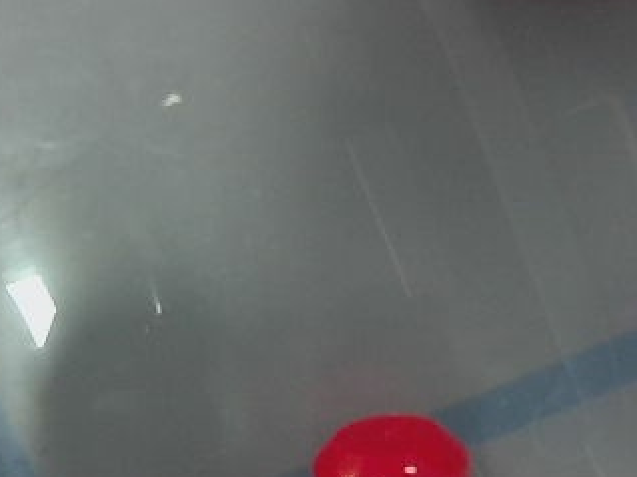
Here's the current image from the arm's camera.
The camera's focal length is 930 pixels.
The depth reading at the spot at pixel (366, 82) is 164 millimeters.
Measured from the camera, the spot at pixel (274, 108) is 163 millimeters away.
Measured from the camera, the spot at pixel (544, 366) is 175 millimeters away.
